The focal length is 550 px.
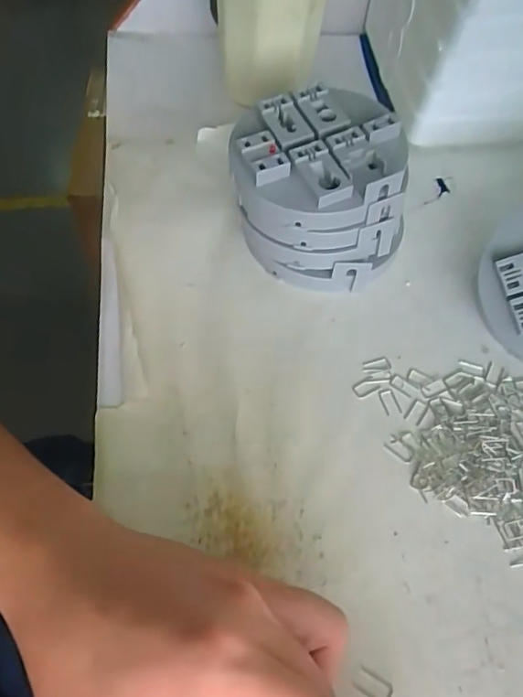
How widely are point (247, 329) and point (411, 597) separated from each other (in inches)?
6.67

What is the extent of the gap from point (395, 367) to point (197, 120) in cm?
24.6

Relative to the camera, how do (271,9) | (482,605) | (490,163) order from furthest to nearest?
(490,163) > (271,9) > (482,605)

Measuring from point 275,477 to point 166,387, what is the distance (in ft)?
0.259

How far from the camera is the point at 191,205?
39.1 cm

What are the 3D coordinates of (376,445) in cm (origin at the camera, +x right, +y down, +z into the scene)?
(6.2, 5.2, 30.0)

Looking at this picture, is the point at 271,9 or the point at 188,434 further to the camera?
the point at 271,9

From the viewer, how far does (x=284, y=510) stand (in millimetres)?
279

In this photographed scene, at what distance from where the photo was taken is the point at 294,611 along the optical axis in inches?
8.66

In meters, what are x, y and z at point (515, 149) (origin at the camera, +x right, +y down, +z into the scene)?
(0.197, -0.155, 0.428)

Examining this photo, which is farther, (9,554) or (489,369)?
(489,369)

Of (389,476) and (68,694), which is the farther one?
(389,476)

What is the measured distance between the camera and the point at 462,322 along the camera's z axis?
0.345m

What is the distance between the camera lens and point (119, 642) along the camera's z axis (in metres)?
0.187

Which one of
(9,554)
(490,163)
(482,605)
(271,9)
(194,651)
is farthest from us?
(490,163)

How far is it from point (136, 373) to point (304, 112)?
186 millimetres

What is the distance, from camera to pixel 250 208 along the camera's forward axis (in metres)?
0.334

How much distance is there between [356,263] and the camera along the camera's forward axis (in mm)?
331

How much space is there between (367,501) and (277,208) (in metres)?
0.165

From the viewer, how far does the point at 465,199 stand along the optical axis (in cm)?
40.9

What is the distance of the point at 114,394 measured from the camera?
0.997ft

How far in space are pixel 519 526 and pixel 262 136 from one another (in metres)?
0.251

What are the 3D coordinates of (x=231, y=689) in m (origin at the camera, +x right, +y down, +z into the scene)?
(-0.010, 0.109, 0.177)
